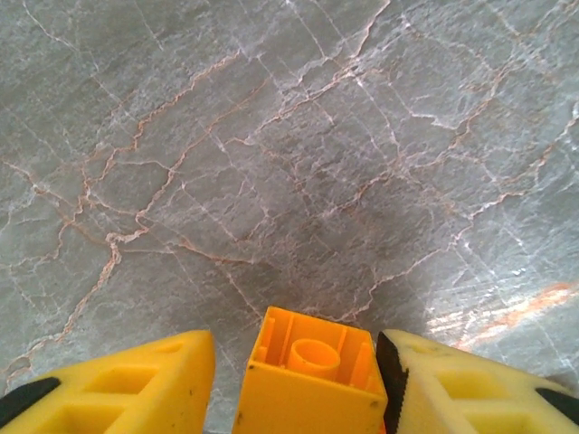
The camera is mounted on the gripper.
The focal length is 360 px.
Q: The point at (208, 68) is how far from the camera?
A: 100 mm
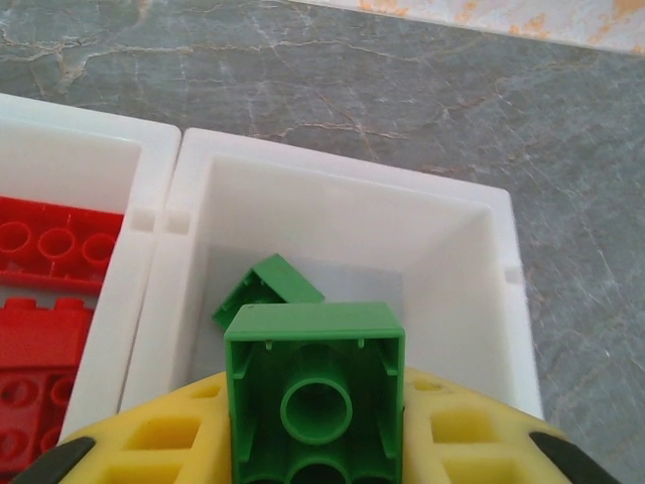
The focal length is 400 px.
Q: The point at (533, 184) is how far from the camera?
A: 265 mm
